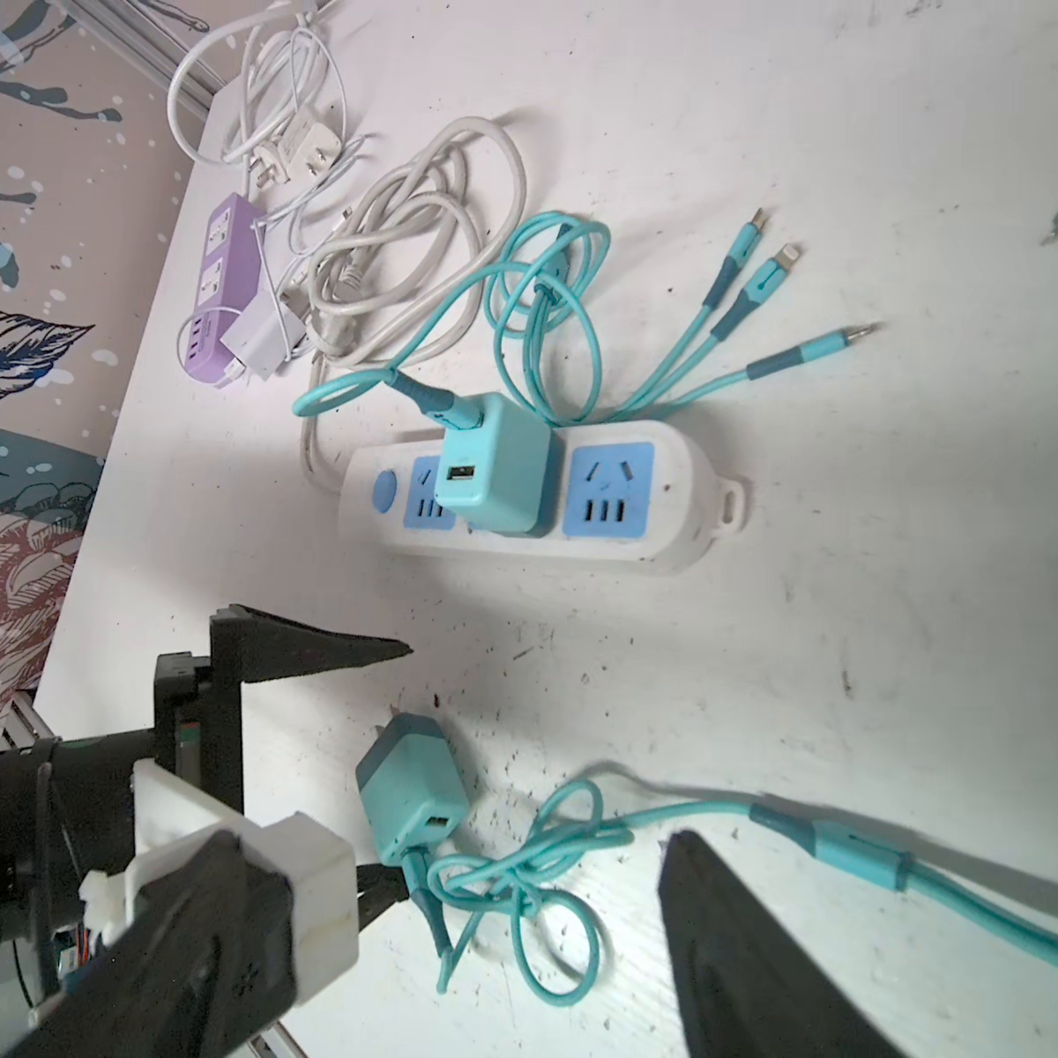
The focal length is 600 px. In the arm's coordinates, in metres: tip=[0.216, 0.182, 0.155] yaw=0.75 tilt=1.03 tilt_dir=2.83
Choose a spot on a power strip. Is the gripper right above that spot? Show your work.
Power strip: at (643, 509)
Spot straight below the gripper: (722, 811)
Gap right in the image ≈ -0.003 m
Gap up in the image ≈ 0.094 m
Image right, in the arm's axes = (cos(yaw), sin(yaw)) = (cos(0.75), sin(0.75)) = (0.732, 0.682)
Image up, in the arm's axes = (-sin(yaw), cos(yaw)) = (-0.682, 0.732)
Move = gap right · image right + gap up · image up = -0.003 · (0.732, 0.682) + 0.094 · (-0.682, 0.732) = (-0.066, 0.067) m
New position = tip + move = (0.216, 0.182) + (-0.066, 0.067) = (0.150, 0.249) m
Length of the move = √((-0.066)² + 0.067²) = 0.094 m
Lined up (within 0.02 m)? 0.094 ≥ 0.02, so no
